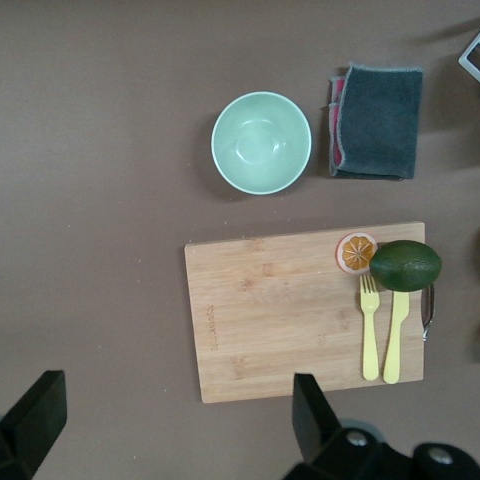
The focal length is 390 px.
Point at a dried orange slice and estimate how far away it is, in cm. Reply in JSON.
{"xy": [358, 247], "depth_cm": 52.0}
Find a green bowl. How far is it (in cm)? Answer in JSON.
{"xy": [262, 139], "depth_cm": 49.8}
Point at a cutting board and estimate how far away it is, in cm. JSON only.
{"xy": [276, 310], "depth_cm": 54.1}
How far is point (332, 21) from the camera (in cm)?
48.6
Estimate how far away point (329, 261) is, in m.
0.528
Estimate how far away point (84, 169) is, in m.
0.516
